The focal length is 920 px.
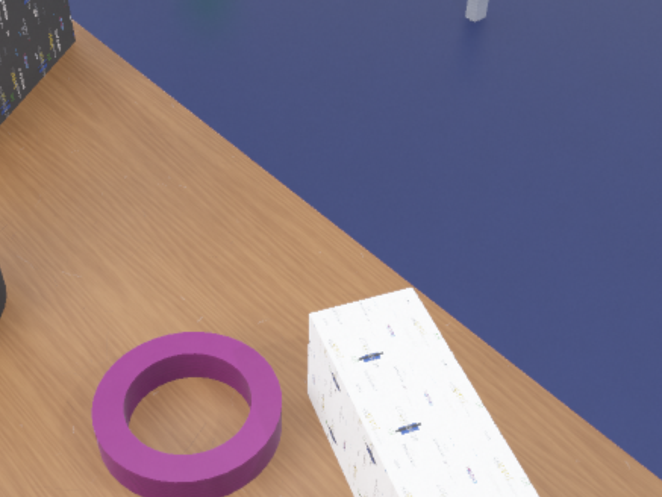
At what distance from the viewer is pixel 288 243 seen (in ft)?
2.271

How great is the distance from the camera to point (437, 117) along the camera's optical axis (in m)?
2.356

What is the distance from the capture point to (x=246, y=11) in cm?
269.5

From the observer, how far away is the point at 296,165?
2.192 meters

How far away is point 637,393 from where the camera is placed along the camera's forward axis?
67.99 inches

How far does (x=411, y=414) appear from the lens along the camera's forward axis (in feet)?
1.593

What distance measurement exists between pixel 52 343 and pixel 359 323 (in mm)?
218

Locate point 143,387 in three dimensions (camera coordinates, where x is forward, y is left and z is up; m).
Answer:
(0.577, 0.117, -0.087)

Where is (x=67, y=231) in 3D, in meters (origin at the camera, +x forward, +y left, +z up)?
(0.693, 0.195, 0.012)

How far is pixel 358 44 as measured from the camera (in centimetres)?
259.1

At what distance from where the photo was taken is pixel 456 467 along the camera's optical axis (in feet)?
1.516

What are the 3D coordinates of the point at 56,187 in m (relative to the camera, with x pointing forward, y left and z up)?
(0.729, 0.212, 0.047)

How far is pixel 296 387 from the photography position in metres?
0.594
